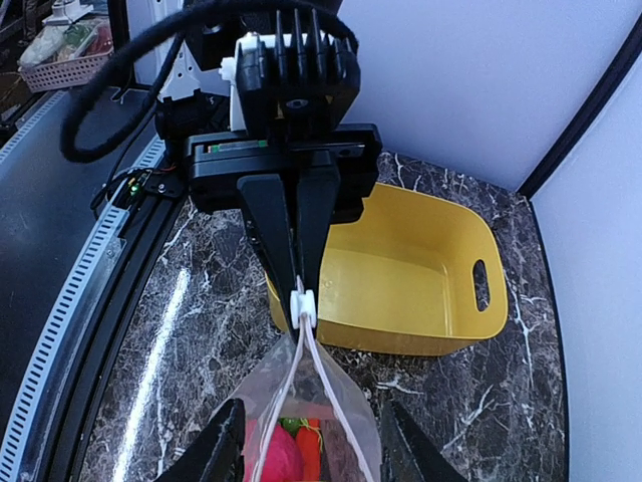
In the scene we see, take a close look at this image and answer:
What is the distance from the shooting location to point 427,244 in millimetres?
538

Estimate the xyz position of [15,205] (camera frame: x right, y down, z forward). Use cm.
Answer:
(-54.1, -6.7, 46.4)

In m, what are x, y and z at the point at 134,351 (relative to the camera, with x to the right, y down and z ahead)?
(-0.230, 0.143, 0.392)

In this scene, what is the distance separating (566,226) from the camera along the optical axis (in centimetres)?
59.3

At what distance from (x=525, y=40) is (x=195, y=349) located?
0.757 metres

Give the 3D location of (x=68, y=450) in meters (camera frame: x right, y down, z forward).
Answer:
(-0.302, 0.259, 0.298)

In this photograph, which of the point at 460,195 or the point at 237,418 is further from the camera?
the point at 460,195

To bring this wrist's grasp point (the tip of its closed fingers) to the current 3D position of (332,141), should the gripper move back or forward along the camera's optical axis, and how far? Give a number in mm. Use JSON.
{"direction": "forward", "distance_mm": 73}

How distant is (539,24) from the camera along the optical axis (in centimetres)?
44.7

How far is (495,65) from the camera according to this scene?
0.542 m

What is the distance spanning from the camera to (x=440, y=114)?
658 millimetres

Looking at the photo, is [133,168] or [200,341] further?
[133,168]

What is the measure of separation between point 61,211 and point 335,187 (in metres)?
0.543

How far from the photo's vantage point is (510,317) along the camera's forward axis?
0.517 metres

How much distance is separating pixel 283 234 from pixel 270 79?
7.6 centimetres

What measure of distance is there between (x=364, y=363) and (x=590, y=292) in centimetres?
45.0

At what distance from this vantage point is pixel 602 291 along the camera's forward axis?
456 mm

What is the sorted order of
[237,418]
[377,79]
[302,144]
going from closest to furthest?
[237,418]
[302,144]
[377,79]

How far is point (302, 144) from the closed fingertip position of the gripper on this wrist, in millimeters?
119

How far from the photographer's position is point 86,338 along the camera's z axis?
0.384 meters

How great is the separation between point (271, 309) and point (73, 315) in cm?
28.4

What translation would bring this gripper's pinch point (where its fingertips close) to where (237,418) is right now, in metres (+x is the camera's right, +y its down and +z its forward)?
(-0.021, -0.003, -0.009)

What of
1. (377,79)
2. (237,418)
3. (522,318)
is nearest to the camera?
(237,418)

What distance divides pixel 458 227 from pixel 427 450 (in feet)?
1.567

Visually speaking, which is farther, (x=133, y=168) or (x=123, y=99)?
(x=123, y=99)

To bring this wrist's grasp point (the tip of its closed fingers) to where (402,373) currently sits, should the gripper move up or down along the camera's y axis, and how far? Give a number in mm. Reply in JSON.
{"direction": "down", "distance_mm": 129}

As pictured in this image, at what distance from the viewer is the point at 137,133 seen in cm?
60.3
